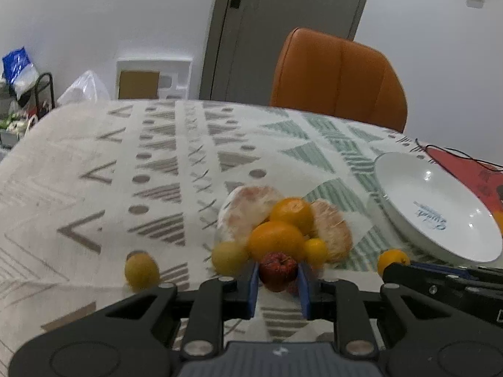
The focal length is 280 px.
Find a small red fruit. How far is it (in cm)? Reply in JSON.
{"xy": [278, 269], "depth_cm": 13.3}
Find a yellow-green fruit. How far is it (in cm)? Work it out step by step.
Pixel: (229, 258)
Edge pixels: (211, 258), (248, 258)
Size in the image = 248 − 211 = 37 px
Actual size ≈ 2.7 cm
Distance from the camera = focal length × actual size ÷ size in the image = 280 × 2.7 ÷ 37 = 20.4 cm
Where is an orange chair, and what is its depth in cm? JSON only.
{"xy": [338, 77], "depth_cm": 74.1}
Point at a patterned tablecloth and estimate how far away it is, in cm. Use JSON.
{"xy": [97, 184], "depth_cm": 22.8}
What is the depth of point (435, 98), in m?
0.992
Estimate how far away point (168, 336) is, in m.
0.077
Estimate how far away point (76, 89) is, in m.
1.072
